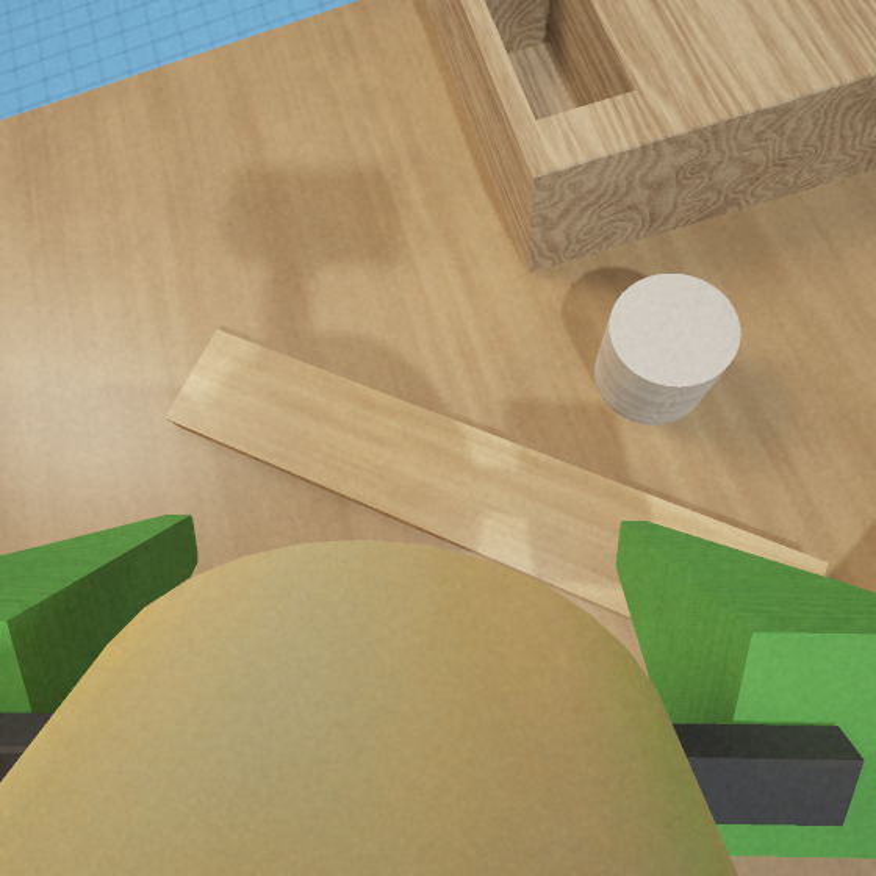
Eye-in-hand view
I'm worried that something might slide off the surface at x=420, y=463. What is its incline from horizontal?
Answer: 0 deg
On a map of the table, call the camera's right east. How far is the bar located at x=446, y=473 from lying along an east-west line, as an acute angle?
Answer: 24 deg
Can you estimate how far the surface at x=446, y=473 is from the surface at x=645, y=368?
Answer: 57 millimetres
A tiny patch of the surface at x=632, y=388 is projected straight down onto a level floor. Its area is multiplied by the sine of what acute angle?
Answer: 0 deg
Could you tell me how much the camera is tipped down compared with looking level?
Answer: 71 deg
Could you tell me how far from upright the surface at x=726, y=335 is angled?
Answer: 90 deg
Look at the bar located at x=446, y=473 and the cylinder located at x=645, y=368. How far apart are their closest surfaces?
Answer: 20 millimetres
